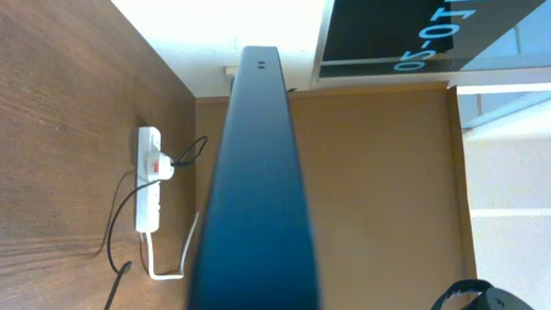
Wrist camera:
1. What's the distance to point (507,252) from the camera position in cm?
179 cm
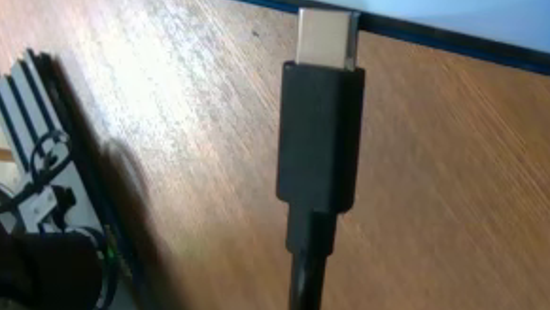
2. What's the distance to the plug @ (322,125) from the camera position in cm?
8 cm
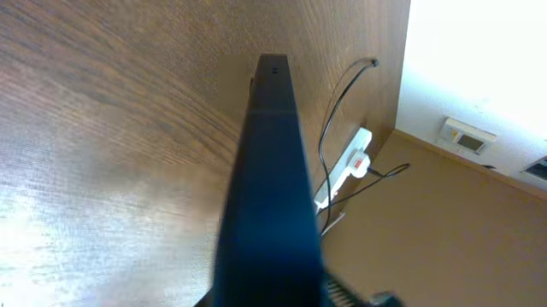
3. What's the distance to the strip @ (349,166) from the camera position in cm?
62 cm
